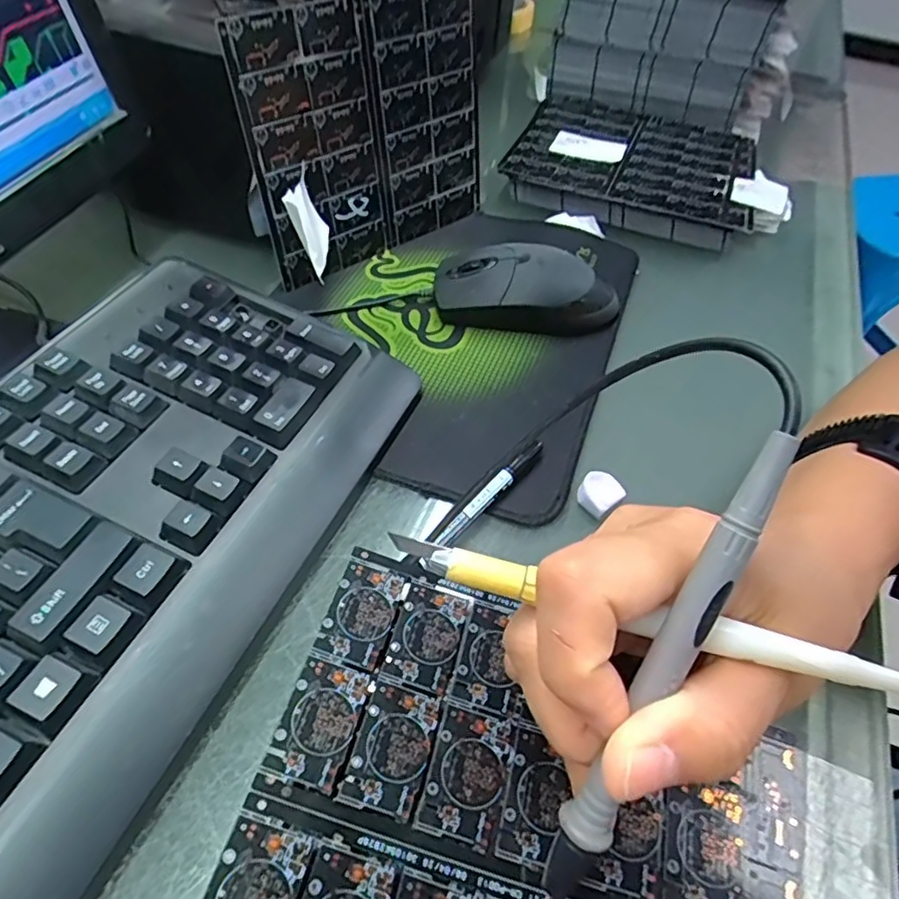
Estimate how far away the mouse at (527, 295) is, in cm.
38.0
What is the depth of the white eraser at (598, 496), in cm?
30.0
